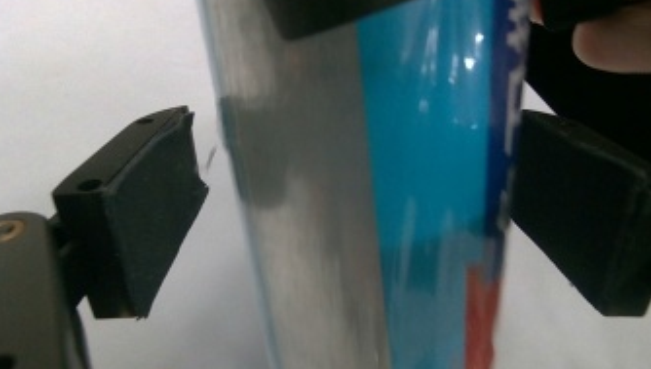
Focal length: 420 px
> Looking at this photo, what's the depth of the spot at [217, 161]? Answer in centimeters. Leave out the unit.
24.0
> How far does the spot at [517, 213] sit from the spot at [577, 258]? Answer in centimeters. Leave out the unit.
2.1
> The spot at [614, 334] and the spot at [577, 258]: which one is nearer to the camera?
spot at [577, 258]
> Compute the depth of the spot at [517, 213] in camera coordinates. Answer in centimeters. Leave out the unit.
10.3
